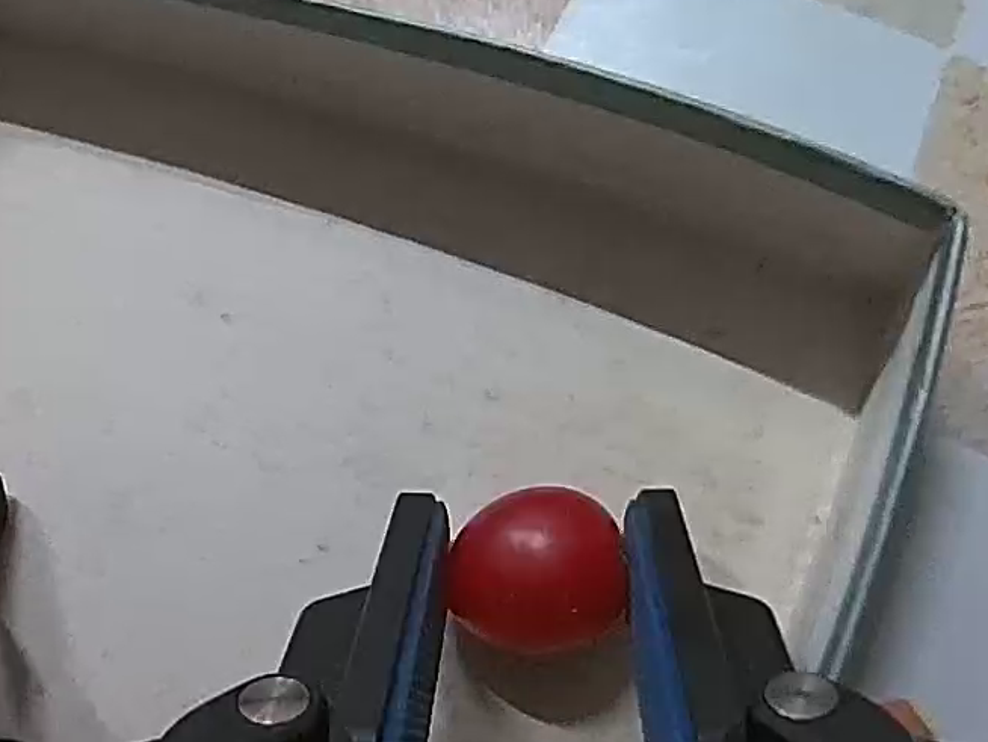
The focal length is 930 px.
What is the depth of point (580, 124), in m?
0.125
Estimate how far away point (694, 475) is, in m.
0.133
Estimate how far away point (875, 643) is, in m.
0.124
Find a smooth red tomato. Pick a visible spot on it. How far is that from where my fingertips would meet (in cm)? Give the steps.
Where the fingertips would meet: pixel (539, 546), depth ≈ 12.9 cm
Smooth red tomato: pixel (532, 570), depth ≈ 10.9 cm
Ahead = object depth - fingertip depth = 10.9 - 12.9 = -2.0 cm
Right of the fingertips ≈ -0.1 cm
Down from the fingertips ≈ -0.3 cm
Straight-line distance = √(ahead² + right² + down²) = √((-2.0)² + (-0.1)² + (-0.3)²) = 2.0 cm
